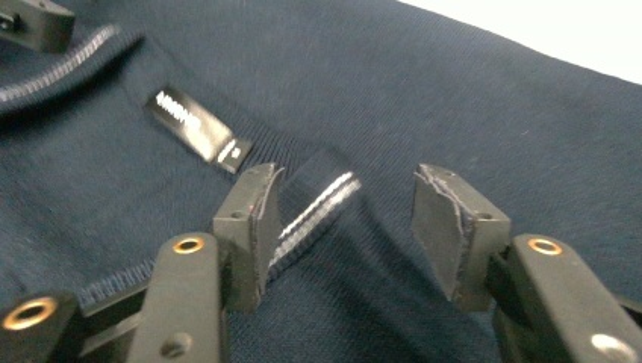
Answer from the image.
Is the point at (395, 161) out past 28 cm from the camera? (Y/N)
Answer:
N.
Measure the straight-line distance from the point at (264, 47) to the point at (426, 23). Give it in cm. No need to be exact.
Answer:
Estimated: 8 cm.
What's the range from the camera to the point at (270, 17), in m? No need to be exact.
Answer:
Estimated at 0.19 m.
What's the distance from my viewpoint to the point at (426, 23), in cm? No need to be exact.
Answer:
16 cm.
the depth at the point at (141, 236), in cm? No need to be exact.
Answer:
Roughly 13 cm from the viewpoint.
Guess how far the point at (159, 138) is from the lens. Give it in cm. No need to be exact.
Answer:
15 cm, roughly.
